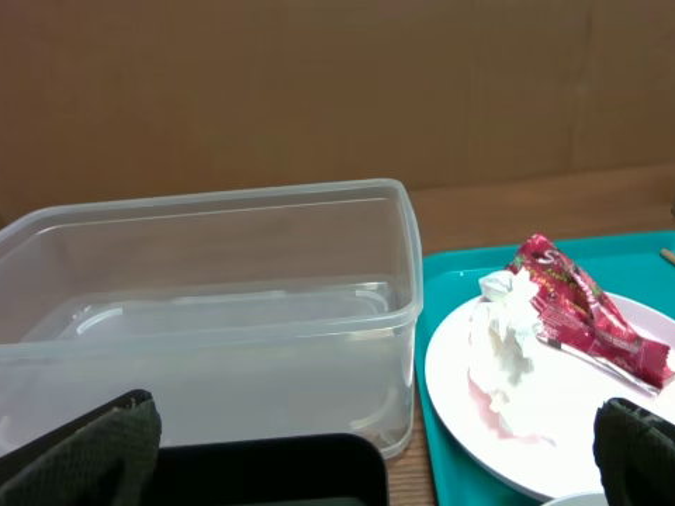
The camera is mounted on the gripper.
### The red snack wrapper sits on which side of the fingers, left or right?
right

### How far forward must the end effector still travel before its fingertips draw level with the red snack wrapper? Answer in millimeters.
197

